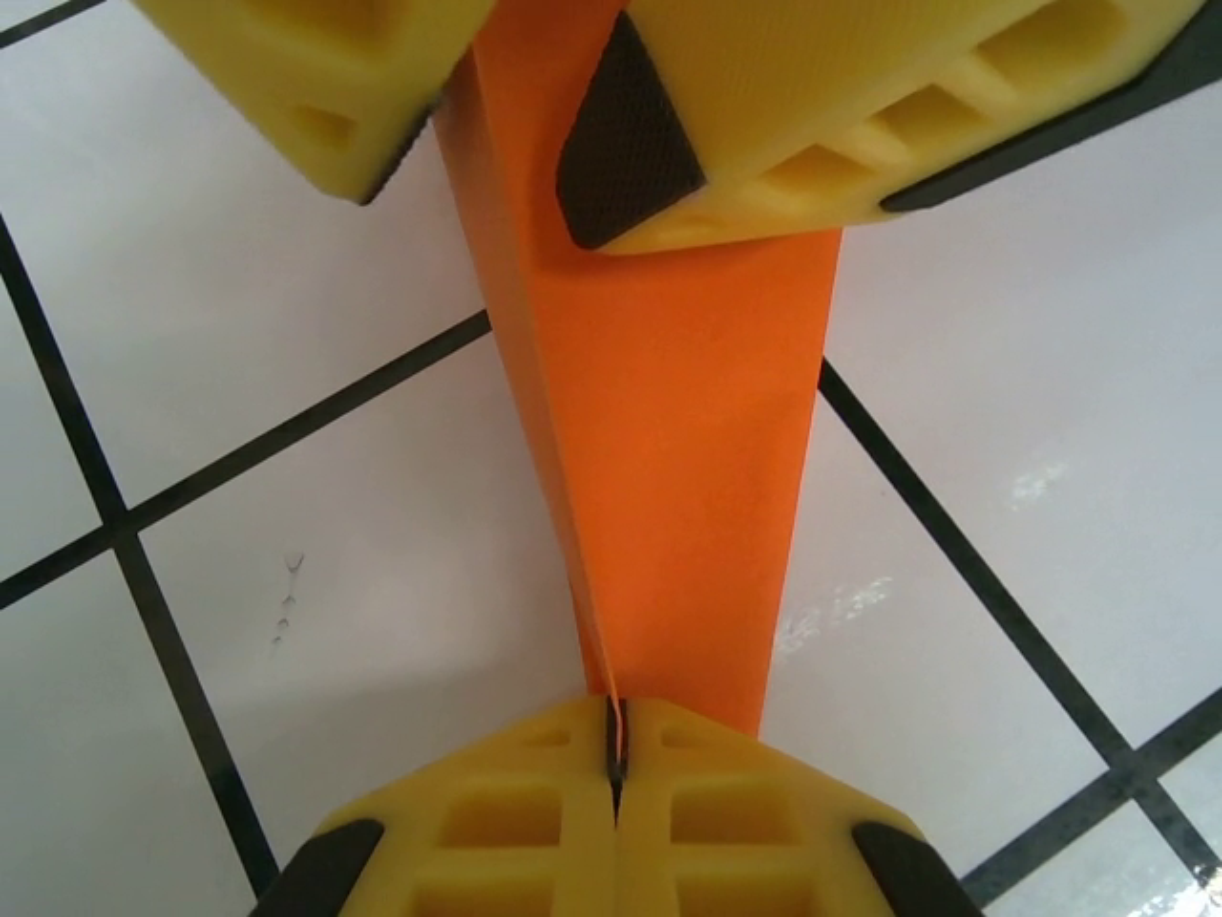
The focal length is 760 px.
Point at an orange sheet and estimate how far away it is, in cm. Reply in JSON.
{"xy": [663, 371], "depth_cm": 10.6}
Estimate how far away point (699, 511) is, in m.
0.103
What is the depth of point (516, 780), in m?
0.071
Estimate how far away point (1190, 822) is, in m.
0.092
